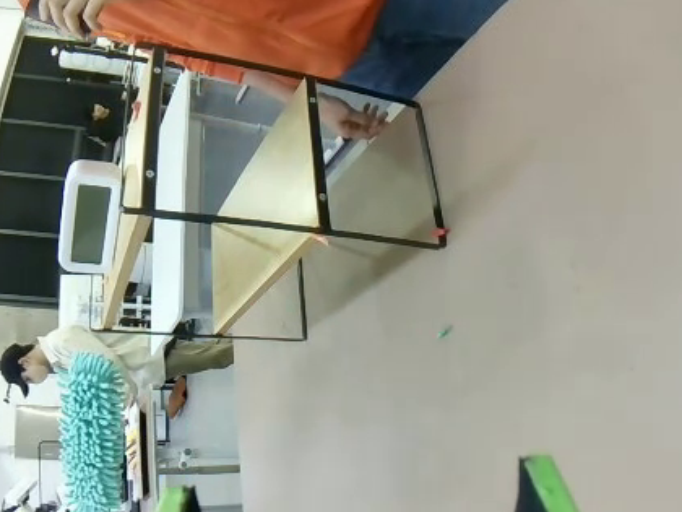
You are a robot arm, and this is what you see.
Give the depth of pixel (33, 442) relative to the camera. 536.0 centimeters.
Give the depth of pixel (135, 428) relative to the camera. 231.4 centimeters.
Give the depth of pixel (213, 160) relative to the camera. 299.6 centimeters.
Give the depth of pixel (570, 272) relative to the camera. 49.3 centimeters.
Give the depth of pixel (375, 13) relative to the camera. 78.8 centimeters.
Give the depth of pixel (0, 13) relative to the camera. 619.9 centimeters.
